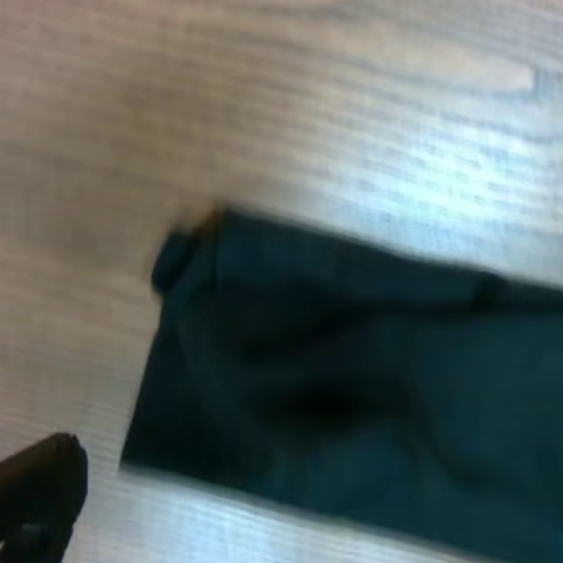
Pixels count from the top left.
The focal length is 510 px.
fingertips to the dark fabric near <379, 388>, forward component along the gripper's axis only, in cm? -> Roughly 10.3 cm.
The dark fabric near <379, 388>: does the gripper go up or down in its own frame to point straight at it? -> Down.
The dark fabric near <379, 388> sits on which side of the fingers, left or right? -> Right.
